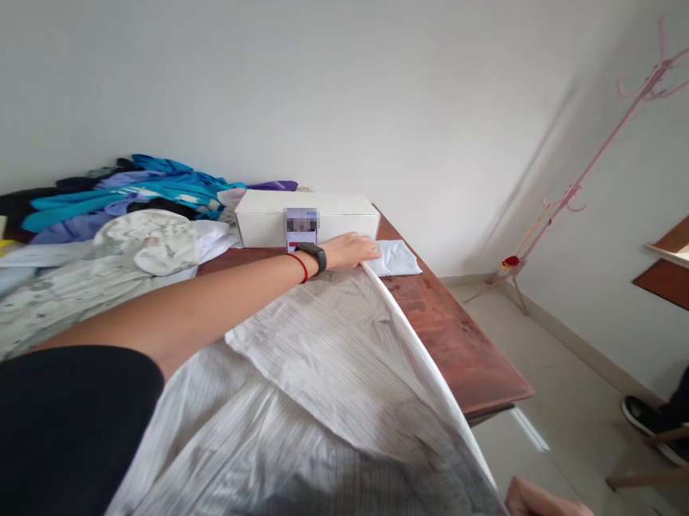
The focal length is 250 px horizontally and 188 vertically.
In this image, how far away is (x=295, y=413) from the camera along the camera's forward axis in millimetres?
307

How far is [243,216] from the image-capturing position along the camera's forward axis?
1.999 feet

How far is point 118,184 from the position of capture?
0.740 meters

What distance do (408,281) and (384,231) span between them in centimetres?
30.1

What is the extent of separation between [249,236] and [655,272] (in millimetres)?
1522

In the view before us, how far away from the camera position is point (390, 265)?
0.573 metres

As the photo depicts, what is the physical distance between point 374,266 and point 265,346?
29.4 centimetres

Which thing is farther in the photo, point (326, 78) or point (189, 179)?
point (326, 78)

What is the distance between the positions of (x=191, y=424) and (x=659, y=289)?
5.053ft

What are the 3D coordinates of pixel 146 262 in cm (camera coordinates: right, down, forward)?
(-34.4, 1.0, 50.7)

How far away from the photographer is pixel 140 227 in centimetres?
62.1

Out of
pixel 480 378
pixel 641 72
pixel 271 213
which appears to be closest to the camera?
pixel 480 378

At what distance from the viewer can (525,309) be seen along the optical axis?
141.1 cm

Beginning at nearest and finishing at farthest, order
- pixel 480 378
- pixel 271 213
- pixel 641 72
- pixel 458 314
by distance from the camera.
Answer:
pixel 480 378 < pixel 458 314 < pixel 271 213 < pixel 641 72

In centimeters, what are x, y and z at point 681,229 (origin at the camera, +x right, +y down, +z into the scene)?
(130.8, -14.6, 73.9)

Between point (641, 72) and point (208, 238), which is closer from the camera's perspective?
point (208, 238)

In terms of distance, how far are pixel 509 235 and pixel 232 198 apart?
1.417m

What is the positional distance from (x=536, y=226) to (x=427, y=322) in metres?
1.146

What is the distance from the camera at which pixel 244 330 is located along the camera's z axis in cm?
43.0

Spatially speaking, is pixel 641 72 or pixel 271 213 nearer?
pixel 271 213

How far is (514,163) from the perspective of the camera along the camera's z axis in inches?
40.68

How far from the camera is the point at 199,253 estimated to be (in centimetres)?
58.3

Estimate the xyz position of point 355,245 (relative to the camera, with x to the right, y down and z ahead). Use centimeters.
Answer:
(2.4, -3.2, 45.0)
